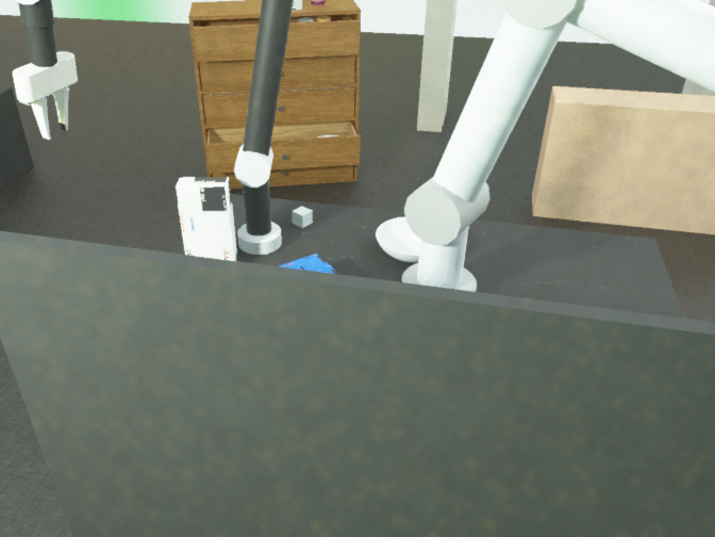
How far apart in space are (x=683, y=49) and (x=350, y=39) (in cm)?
202.2

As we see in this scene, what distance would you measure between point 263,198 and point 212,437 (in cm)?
51.5

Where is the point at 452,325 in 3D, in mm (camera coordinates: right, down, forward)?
(97, 58, 669)

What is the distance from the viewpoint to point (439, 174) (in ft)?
3.317

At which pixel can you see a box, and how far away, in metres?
(206, 217), 1.153 metres

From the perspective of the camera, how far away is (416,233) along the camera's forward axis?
1.059m

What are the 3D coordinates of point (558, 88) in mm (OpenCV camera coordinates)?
(808, -724, 2664)

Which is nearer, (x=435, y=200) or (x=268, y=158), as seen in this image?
(x=435, y=200)

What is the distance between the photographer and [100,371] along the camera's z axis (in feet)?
2.687

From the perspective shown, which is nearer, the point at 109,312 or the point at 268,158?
the point at 109,312

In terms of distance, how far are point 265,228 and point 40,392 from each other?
526mm

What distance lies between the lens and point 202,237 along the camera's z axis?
117.4cm

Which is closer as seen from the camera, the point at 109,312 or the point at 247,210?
the point at 109,312

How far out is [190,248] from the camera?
3.895ft

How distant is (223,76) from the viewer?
269.9cm

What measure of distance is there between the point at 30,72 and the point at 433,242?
717 millimetres

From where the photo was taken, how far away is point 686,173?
2599 millimetres

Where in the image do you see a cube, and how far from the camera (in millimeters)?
(302, 216), 1340 millimeters

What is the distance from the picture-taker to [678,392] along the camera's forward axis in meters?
0.660
